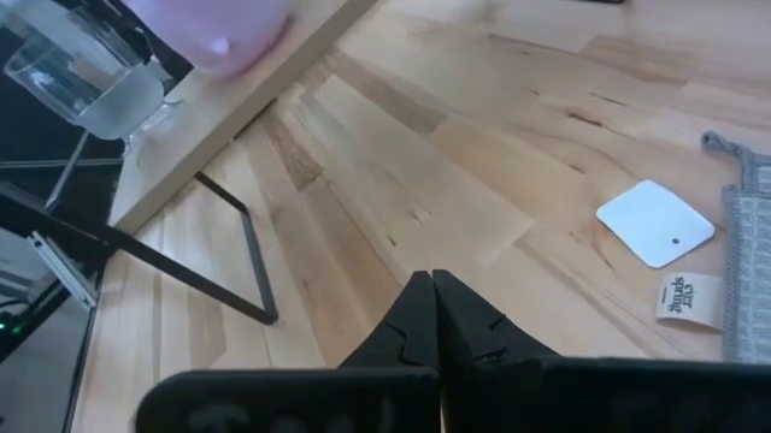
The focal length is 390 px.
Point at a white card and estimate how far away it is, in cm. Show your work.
Position in the image: (657, 224)
Opposite edges: (625, 191), (686, 252)
Apparent size = sqrt((686 - 625)**2 + (252 - 191)**2) = 86 px
True size ~ 4.8 cm
Distance from the camera = focal length * true size / apparent size = 390 * 4.8 / 86 = 21.8 cm
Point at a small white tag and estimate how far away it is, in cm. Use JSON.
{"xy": [692, 294], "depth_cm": 17.9}
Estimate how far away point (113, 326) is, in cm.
51.2
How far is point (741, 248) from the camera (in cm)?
17.5
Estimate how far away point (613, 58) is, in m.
0.291
